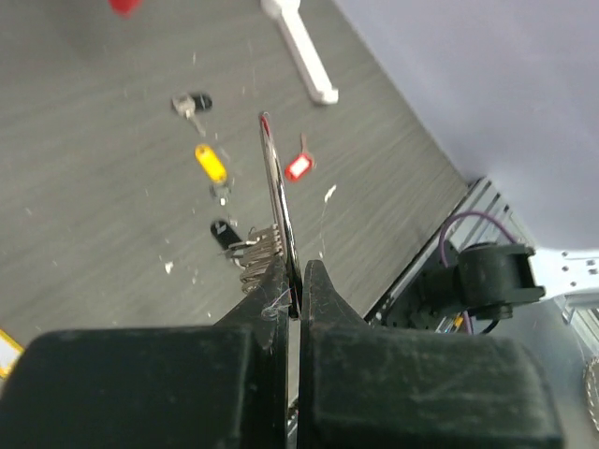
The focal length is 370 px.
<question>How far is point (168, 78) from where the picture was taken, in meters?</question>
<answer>0.44 m.</answer>
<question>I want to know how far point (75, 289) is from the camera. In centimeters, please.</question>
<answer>32 cm.</answer>
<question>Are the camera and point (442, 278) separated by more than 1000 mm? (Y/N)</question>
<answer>N.</answer>
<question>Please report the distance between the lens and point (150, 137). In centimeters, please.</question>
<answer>40 cm.</answer>
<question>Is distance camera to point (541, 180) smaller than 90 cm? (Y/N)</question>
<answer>Y.</answer>
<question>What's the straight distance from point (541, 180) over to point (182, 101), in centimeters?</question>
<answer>61 cm.</answer>
